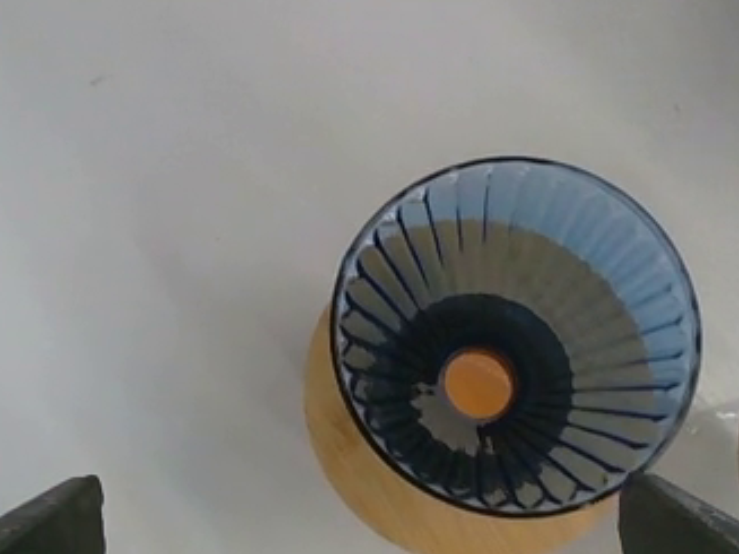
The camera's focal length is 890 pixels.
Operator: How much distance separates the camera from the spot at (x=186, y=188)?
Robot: The camera depth at the spot at (x=186, y=188) is 18.8 inches.
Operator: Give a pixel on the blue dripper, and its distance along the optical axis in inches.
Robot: (x=511, y=338), 11.6 inches
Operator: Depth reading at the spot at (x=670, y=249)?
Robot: In camera coordinates, the spot at (x=670, y=249) has a depth of 9.2 inches.
